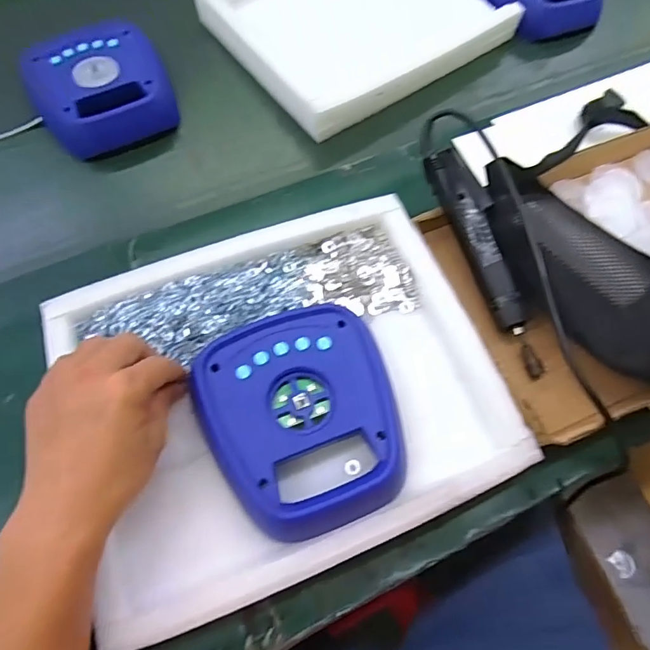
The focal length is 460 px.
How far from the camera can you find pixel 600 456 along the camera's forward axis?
402mm

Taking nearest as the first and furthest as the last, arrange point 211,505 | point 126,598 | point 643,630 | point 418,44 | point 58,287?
point 126,598
point 211,505
point 58,287
point 418,44
point 643,630

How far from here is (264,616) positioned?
1.171ft

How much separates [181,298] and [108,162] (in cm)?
24.7

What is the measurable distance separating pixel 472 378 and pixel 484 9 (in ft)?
1.813

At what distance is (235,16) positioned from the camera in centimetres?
59.7

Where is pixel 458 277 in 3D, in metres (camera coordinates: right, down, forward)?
(0.137, -0.049, 0.474)

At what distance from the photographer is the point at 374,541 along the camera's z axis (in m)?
0.359

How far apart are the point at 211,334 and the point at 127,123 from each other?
0.299 m

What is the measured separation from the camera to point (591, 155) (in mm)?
578

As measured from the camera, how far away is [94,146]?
53.5 cm

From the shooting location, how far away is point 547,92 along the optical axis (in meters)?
0.615

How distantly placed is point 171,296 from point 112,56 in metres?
0.348

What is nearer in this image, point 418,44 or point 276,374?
point 276,374

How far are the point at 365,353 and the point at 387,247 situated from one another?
5.40 inches

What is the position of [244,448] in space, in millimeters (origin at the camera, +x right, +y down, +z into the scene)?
(-61, 94, 351)

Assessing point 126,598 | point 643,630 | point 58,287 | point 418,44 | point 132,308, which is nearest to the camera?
point 126,598

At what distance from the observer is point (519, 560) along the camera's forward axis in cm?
55.1

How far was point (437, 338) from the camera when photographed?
433 mm

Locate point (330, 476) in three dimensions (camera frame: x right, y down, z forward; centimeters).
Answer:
(0.4, 12.4, 38.0)

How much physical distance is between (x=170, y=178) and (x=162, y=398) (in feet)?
1.008

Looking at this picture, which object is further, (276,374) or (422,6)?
(422,6)
